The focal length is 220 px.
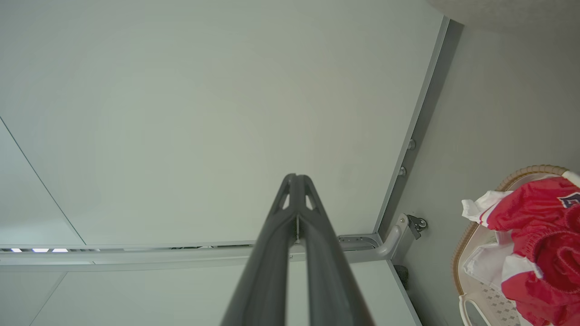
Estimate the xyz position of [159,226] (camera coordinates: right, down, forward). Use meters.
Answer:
(-0.472, 0.231, 0.801)

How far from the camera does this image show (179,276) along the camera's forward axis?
0.716m

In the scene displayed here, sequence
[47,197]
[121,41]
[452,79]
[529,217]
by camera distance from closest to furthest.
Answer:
[529,217] < [121,41] < [452,79] < [47,197]

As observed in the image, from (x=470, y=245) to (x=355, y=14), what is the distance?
546 mm

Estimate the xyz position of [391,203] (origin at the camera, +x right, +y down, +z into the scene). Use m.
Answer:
(0.423, 0.168, 0.920)

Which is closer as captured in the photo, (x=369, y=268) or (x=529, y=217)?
(x=529, y=217)

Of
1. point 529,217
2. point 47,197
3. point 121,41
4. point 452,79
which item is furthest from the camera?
point 47,197

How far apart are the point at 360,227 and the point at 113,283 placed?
0.895m

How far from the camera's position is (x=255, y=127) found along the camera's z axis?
647mm

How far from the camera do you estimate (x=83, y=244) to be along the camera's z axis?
2.642 ft

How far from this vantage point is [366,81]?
1.964 ft

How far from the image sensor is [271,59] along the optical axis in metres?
0.558

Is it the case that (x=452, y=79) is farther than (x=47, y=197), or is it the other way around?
(x=47, y=197)

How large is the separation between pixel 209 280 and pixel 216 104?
1.826 ft

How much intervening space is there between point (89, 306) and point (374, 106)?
3.344ft

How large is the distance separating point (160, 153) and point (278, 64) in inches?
16.74

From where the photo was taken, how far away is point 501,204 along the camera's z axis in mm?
305

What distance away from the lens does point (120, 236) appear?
808 millimetres

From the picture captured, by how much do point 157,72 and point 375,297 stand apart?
902 millimetres

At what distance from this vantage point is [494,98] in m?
0.480

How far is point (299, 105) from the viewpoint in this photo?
62.3 centimetres

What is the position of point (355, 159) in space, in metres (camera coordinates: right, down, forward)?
(0.217, -0.011, 0.734)

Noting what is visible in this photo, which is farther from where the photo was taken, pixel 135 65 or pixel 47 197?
pixel 47 197
